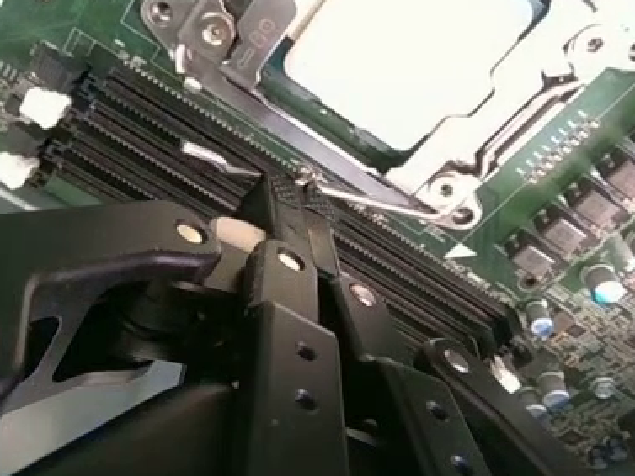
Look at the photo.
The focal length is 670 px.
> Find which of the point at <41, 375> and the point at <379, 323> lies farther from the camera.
the point at <379, 323>
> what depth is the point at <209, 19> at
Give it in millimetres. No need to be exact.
147 mm
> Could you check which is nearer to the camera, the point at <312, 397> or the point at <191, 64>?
the point at <312, 397>
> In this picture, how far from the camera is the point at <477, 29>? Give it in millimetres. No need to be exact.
149 mm
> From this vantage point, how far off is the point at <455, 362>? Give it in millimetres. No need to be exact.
121 mm
